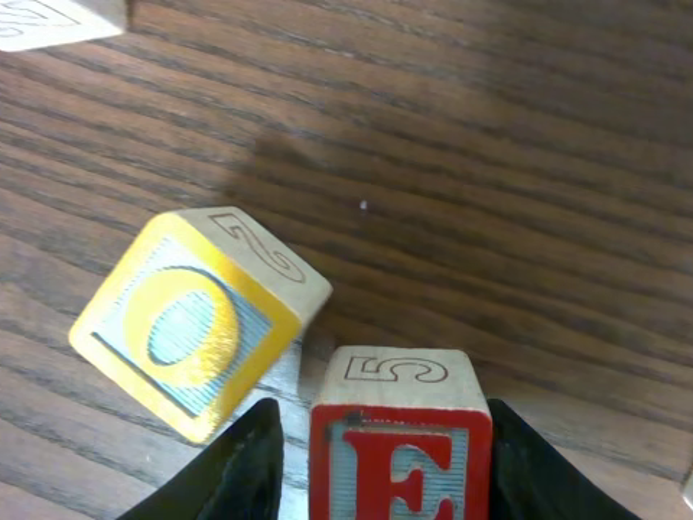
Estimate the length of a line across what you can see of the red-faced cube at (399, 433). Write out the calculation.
Actual span: about 2.9 cm
Edge pixels: (311, 433), (491, 433)
Span in the image = 491 - 311 = 180 px
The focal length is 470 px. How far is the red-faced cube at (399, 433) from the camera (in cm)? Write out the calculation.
Distance from the camera = focal length * actual span / span in the image = 470 * 2.9 / 180 = 7.6 cm
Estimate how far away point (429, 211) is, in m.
0.101
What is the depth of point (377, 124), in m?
0.099
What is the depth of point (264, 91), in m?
0.100
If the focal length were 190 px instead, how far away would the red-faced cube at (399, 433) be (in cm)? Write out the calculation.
Distance from the camera = focal length * actual span / span in the image = 190 * 2.9 / 180 = 3.1 cm
